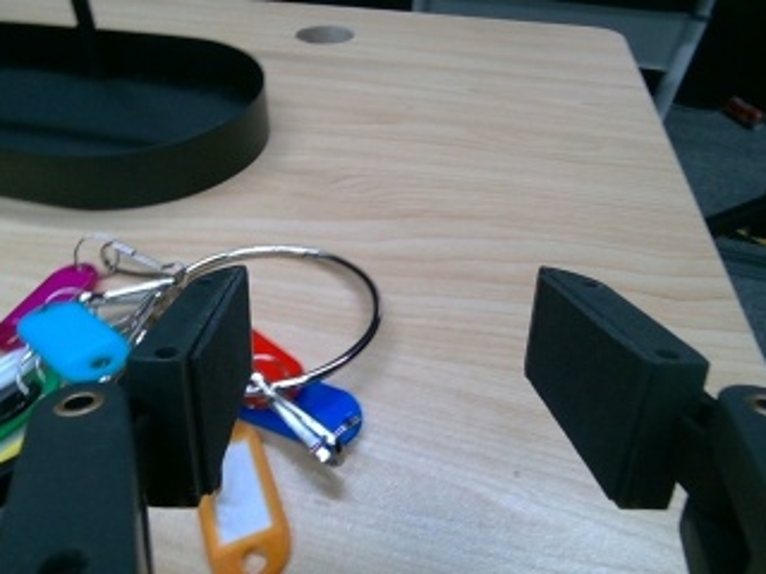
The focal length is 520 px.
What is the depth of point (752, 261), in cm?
122.2
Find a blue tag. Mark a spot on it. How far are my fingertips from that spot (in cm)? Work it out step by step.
Where the fingertips would meet: pixel (389, 317), depth ≈ 11.2 cm
Blue tag: pixel (75, 343), depth ≈ 16.4 cm
Ahead = object depth - fingertip depth = 16.4 - 11.2 = 5.2 cm
Right of the fingertips ≈ -9.5 cm
Down from the fingertips ≈ 1.1 cm
Straight-line distance = √(ahead² + right² + down²) = √(5.2² + (-9.5)² + 1.1²) = 10.9 cm
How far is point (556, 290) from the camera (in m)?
0.09
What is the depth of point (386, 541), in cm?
13.9
